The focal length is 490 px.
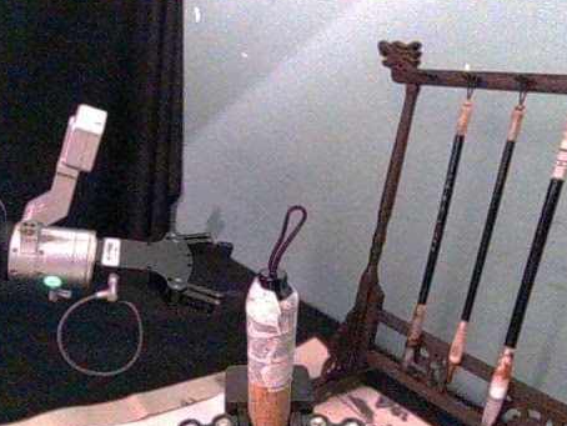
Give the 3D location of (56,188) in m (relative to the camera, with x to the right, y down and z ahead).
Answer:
(-0.195, -0.022, 0.408)

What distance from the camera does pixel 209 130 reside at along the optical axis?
99.4cm

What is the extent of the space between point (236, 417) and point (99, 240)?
15.09 inches

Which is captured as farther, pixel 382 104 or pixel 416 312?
pixel 382 104

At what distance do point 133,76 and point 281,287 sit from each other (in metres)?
1.01

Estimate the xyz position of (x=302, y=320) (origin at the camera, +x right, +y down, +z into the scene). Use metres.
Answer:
(0.028, 0.158, 0.726)

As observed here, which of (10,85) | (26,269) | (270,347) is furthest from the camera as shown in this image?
(10,85)

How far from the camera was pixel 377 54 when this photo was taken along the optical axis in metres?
0.66

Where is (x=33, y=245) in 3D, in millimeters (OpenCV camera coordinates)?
(-233, 30, 439)

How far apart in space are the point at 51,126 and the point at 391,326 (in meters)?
0.79

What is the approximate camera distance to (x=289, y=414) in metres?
0.14

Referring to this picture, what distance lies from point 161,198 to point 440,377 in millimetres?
776

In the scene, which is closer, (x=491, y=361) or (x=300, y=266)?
(x=491, y=361)

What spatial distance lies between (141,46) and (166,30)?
0.06 m

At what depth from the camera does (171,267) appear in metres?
0.48

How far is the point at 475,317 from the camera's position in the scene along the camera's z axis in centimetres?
57.1

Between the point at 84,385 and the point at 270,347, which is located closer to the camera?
the point at 270,347

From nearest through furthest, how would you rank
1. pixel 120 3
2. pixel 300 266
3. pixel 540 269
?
pixel 540 269
pixel 300 266
pixel 120 3

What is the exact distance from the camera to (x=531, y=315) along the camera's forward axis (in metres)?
0.52

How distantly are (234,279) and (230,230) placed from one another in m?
0.14

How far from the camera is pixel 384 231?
0.50 metres

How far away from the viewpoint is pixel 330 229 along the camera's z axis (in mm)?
741

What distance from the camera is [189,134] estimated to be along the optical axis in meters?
1.06
